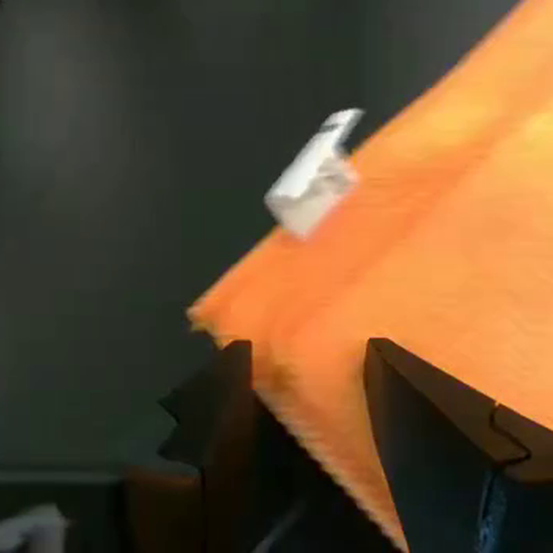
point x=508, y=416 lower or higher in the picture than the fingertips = Lower.
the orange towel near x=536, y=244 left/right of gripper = Right.
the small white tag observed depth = 122 millimetres.
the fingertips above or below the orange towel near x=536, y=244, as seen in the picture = Below.
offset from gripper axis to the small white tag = 3 millimetres to the right / 33 millimetres up.
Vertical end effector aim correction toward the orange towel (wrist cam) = Up.
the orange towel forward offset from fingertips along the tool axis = 11 millimetres.
